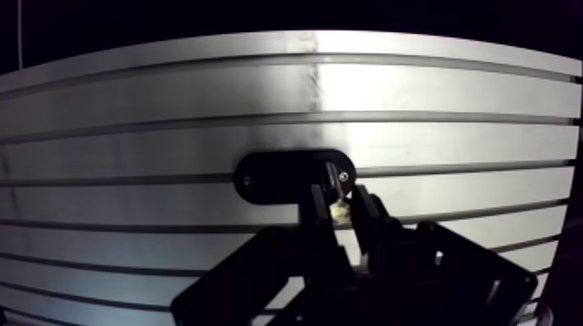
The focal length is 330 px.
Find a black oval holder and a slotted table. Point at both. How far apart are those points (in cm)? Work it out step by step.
Black oval holder: at (271, 176), depth ≈ 28.0 cm
Slotted table: at (433, 94), depth ≈ 27.1 cm
Gap in the image plane ≈ 16.2 cm
Depth gap = 28.0 - 27.1 = 0.9 cm
Straight-line distance = √(gap in the image plane² + depth gap²) = √(16.2² + 0.9²) = 16.2 cm
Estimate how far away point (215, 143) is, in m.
0.283
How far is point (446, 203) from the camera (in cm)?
29.7
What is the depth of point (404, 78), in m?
0.268
